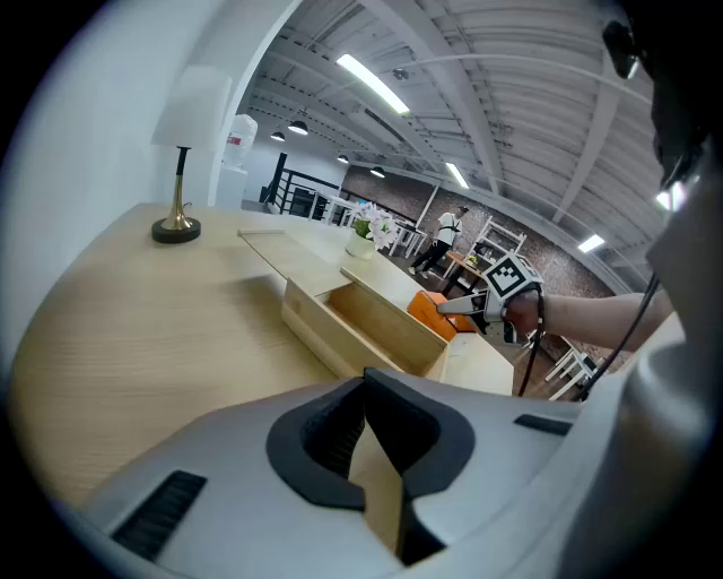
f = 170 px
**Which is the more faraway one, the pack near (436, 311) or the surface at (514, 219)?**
The surface at (514, 219) is deeper.

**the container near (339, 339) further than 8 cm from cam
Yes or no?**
Yes

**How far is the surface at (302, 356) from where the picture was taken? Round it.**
21 cm.

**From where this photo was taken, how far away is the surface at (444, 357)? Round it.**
I'd say 21 cm.

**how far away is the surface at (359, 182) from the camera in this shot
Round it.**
The depth is 538 cm.

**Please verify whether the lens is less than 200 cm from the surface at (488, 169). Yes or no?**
No

